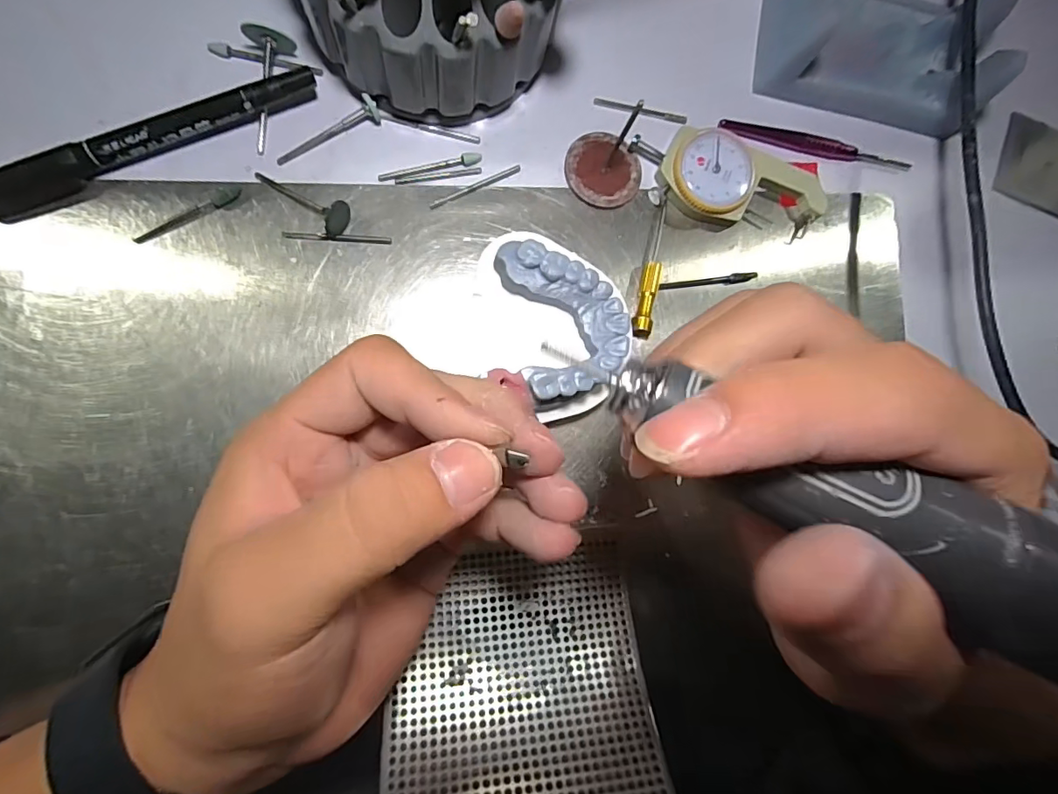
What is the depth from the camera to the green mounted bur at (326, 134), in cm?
21.1
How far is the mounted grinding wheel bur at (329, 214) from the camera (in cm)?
21.1
